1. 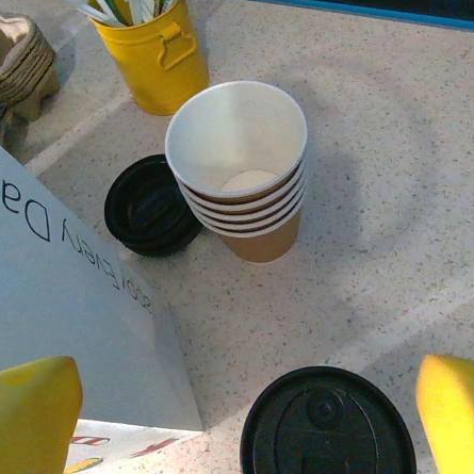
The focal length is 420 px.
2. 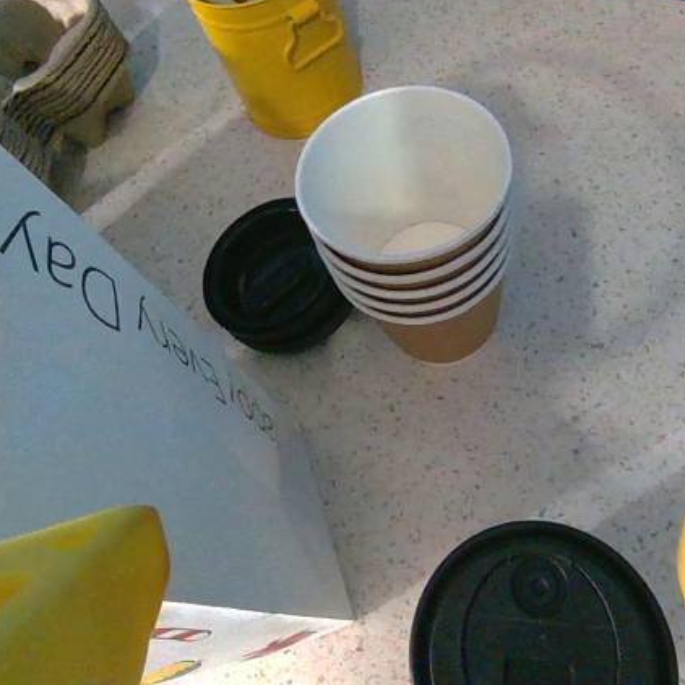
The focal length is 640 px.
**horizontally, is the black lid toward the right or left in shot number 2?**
right

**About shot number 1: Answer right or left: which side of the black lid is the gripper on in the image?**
left

